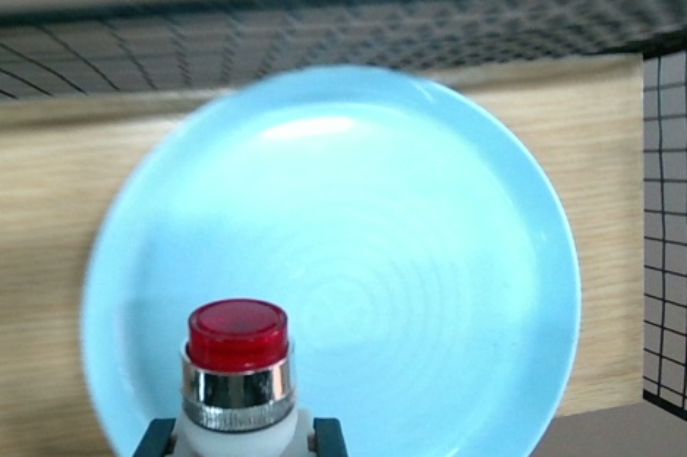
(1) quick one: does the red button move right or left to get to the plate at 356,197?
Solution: right
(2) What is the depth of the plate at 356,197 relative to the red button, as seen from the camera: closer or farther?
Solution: farther
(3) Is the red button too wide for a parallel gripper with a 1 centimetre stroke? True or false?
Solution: true
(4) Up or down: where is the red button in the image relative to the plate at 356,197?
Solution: down
